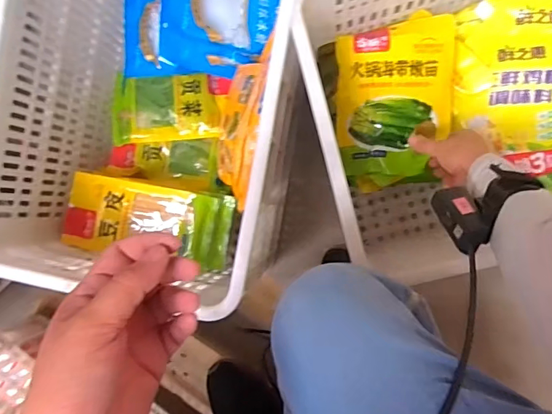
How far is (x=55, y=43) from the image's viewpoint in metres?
0.636

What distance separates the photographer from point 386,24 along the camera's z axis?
0.658 meters

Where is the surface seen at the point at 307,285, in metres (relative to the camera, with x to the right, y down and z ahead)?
(0.022, 0.057, 0.329)

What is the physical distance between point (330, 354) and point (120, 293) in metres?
0.143

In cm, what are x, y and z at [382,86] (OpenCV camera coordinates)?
(14.7, -16.6, 62.9)

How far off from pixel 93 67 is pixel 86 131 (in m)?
0.103

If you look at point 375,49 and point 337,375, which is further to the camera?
point 375,49

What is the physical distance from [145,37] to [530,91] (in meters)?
0.613

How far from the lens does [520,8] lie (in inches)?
25.58

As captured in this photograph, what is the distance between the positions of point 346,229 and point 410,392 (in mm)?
224

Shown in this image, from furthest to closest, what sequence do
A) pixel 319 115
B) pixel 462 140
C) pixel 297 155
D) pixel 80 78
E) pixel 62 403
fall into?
pixel 297 155, pixel 80 78, pixel 462 140, pixel 319 115, pixel 62 403

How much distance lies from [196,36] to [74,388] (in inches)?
21.66

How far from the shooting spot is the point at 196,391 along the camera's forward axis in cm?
67.3

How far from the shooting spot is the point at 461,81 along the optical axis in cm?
65.5

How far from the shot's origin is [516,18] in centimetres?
64.9

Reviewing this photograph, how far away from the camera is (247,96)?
0.632m

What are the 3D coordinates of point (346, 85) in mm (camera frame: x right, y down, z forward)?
(99, -171, 637)

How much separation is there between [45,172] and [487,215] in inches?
23.20

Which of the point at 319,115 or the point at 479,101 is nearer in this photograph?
the point at 319,115

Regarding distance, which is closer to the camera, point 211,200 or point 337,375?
point 337,375

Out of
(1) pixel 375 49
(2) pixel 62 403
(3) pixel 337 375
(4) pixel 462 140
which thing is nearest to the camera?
(2) pixel 62 403

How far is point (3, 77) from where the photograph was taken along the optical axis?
0.554 metres

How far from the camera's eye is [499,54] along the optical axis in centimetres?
64.6
